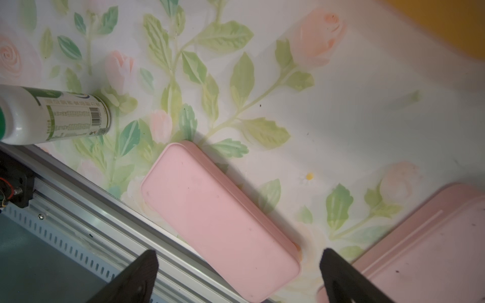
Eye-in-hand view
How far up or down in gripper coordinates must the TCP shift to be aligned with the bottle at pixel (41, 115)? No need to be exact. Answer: 5 cm up.
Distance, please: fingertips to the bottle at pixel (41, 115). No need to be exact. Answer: 21 cm.
